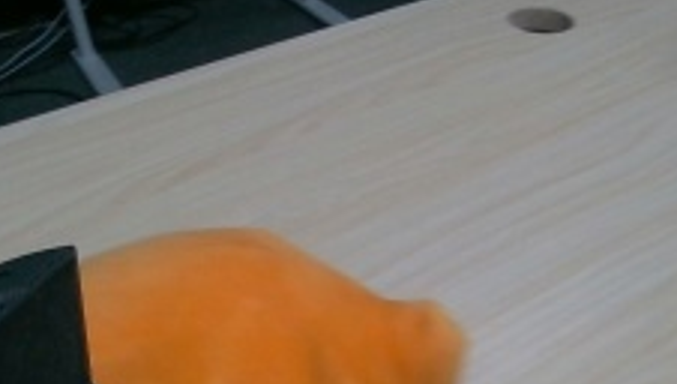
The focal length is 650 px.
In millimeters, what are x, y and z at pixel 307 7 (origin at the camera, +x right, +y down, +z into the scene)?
(-105, -607, 2188)

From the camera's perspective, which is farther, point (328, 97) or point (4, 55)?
point (4, 55)

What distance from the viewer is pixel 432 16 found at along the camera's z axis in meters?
0.523

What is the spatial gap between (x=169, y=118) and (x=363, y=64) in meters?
0.140

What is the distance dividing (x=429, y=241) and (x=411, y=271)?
0.023 meters

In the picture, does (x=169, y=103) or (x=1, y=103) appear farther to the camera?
(x=1, y=103)

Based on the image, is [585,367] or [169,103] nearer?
[585,367]

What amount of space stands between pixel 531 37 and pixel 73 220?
1.122 feet

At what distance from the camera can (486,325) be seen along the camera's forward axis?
0.272m

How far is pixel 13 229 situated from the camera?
1.081ft

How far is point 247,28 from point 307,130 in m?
1.826

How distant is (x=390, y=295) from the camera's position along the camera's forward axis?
11.28 inches

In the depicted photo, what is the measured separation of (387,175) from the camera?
35.8cm

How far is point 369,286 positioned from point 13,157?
23.4cm

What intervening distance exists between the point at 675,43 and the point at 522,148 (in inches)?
7.29

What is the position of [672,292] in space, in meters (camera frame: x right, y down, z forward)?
(0.146, 0.044, 0.283)

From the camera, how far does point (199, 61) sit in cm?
196.2

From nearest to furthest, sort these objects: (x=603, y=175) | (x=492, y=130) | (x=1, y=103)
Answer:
(x=603, y=175), (x=492, y=130), (x=1, y=103)

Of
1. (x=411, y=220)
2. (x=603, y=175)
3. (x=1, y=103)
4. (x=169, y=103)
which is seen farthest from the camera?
(x=1, y=103)

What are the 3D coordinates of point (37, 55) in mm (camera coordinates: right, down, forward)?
(-936, -422, 2027)

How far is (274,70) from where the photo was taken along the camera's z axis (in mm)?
459

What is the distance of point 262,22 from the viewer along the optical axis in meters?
2.170

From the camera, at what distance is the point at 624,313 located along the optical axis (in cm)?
27.5
